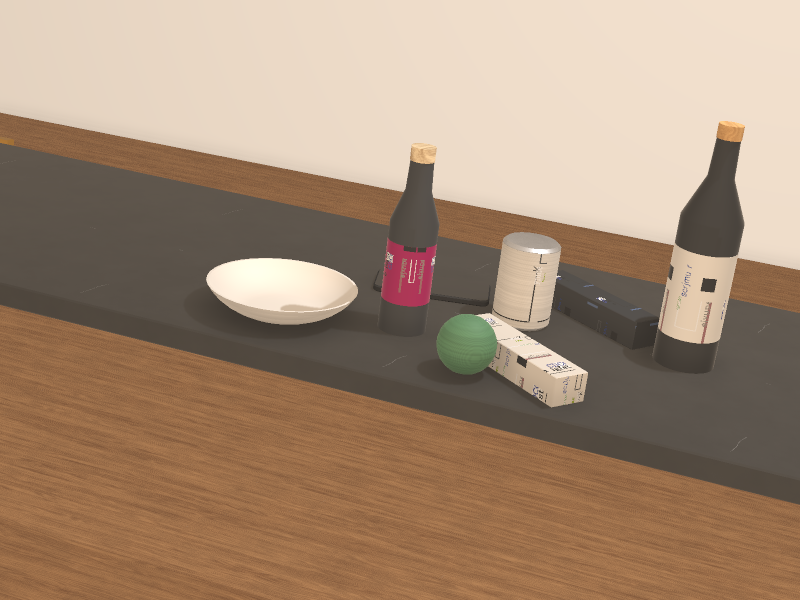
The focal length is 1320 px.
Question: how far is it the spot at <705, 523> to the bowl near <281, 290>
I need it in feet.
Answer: 5.6 ft

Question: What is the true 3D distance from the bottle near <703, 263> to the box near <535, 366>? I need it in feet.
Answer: 0.8 ft

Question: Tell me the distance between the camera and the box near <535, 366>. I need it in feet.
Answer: 4.9 ft

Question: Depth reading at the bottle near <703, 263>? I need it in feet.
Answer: 5.1 ft

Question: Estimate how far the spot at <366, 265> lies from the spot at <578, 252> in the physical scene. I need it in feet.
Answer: 10.4 ft

